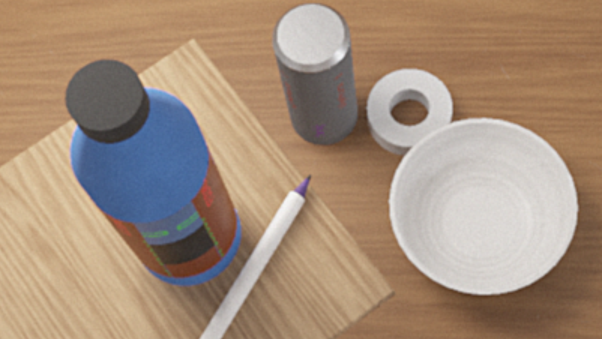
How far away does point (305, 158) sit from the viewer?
2.775 feet

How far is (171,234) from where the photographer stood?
490mm

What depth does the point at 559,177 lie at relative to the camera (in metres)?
0.784

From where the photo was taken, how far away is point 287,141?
0.852 m

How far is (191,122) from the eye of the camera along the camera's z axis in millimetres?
462

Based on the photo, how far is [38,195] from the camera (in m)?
0.592

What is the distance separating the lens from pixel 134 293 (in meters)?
0.566

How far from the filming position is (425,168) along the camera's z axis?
0.810 meters
